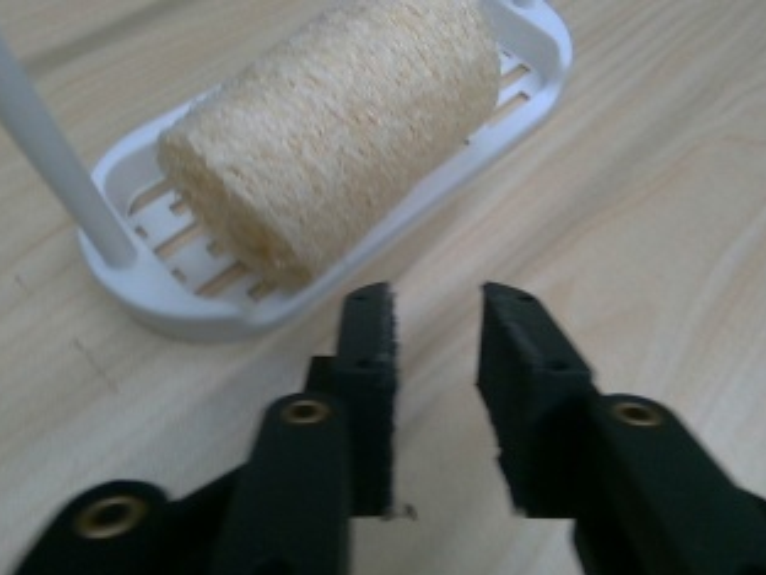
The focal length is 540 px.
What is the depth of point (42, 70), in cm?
17.4
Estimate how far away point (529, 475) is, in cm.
7.9
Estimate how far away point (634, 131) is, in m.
0.185
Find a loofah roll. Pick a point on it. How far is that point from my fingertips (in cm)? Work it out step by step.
Where the fingertips would meet: at (436, 330), depth ≈ 11.4 cm
Loofah roll: at (293, 156), depth ≈ 11.1 cm
Ahead = object depth − fingertip depth = 11.1 − 11.4 = -0.3 cm
Right of the fingertips ≈ -3.0 cm
Down from the fingertips ≈ -3.7 cm
Straight-line distance = √(ahead² + right² + down²) = √((-0.3)² + (-3.0)² + (-3.7)²) = 4.8 cm
